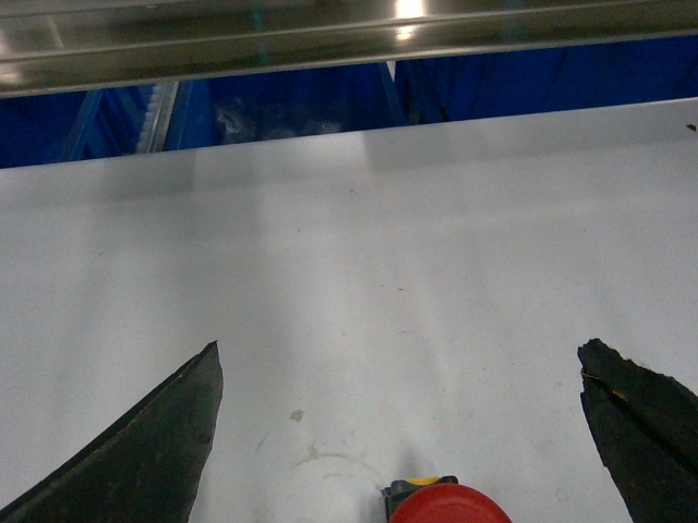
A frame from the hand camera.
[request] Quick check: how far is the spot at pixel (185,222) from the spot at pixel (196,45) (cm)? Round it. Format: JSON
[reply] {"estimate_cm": 10}
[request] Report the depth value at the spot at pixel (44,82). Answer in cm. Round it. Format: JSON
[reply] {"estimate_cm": 19}
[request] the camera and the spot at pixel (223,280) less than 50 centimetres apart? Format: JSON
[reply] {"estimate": true}
